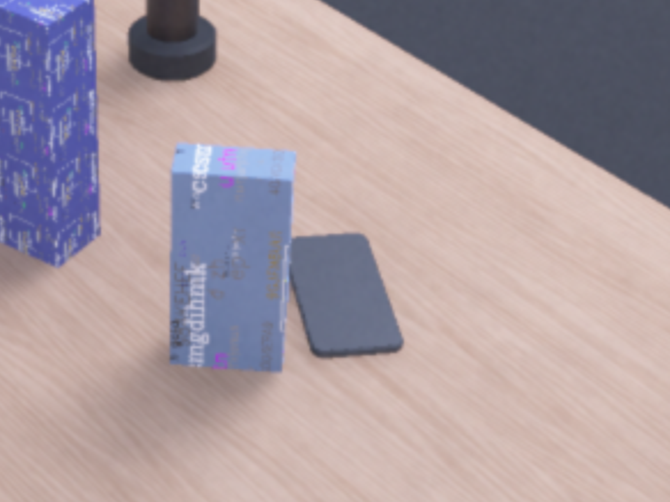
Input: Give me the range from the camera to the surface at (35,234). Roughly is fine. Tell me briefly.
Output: Around 1.5 m.
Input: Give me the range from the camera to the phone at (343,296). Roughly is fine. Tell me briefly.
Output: Around 1.5 m.
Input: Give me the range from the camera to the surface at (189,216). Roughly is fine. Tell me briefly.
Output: Around 1.3 m.
